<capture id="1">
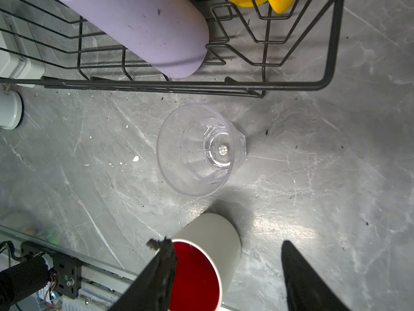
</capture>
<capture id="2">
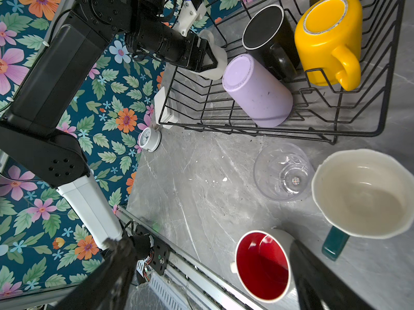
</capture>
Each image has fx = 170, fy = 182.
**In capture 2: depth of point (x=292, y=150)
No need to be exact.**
0.32 m

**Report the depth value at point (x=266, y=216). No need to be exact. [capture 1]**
0.23 m

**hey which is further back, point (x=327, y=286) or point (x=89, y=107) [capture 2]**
Point (x=89, y=107)

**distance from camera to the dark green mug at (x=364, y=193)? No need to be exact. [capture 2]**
0.25 m

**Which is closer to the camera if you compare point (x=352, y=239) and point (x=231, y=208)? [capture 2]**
Point (x=352, y=239)

